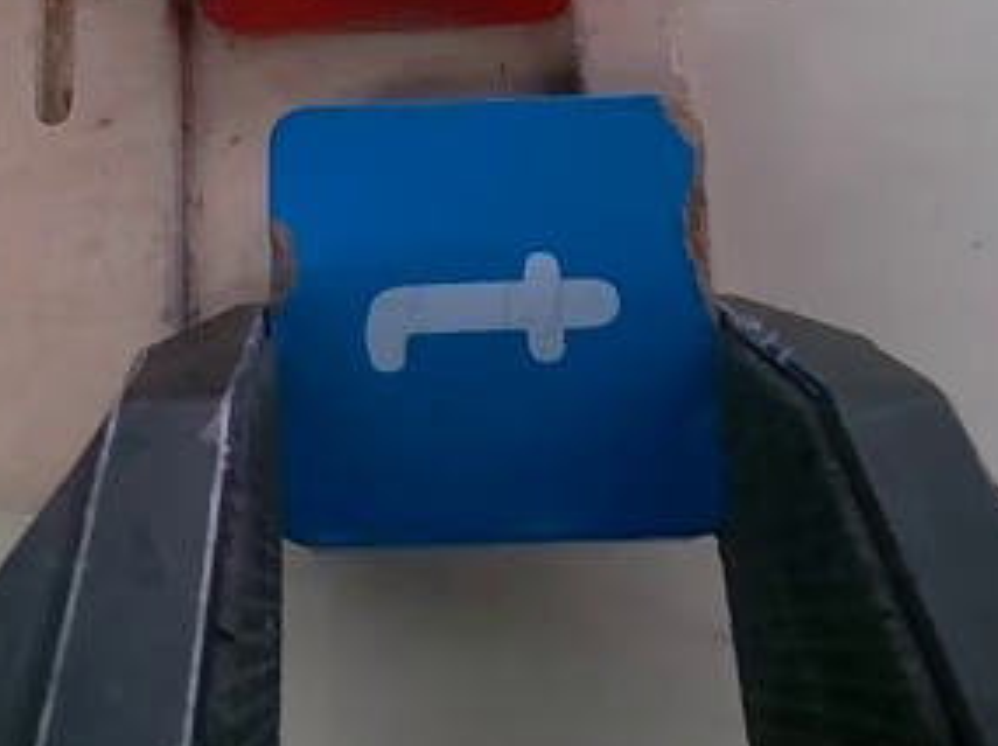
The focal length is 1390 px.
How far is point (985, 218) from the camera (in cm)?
10.8
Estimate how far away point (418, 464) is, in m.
0.09
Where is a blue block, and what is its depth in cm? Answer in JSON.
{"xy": [495, 344], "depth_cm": 9.1}
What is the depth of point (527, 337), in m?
0.09
